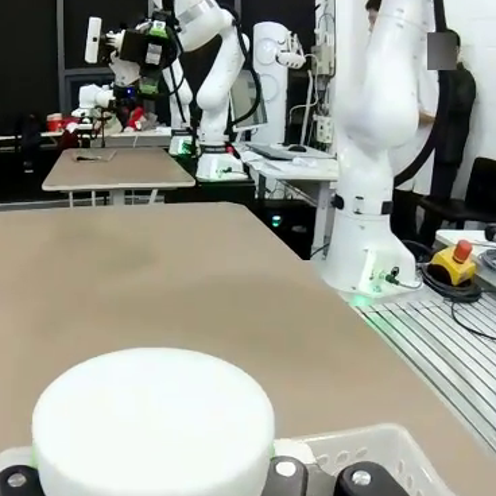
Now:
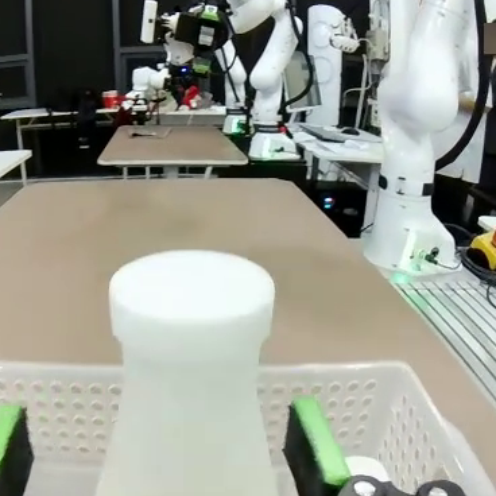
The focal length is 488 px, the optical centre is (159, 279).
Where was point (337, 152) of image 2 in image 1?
[285, 171]
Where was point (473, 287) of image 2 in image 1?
[437, 305]
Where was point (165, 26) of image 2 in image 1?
[110, 45]
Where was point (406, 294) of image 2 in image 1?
[368, 318]
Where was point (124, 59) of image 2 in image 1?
[69, 82]
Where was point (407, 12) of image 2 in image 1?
[354, 26]
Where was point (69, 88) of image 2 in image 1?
[13, 112]
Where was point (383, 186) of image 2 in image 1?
[339, 206]
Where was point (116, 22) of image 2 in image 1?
[61, 43]
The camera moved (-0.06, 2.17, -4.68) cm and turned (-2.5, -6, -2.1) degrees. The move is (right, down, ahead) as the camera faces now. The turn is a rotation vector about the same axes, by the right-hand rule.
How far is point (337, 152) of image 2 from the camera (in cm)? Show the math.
Match in image 1: (285, 171)
Lens distortion: too large to triangulate
Depth by eye ≈ 192.1 cm
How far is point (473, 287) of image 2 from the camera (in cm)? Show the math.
Match in image 1: (437, 305)
Lens distortion: too large to triangulate
Depth by eye ≈ 84.3 cm
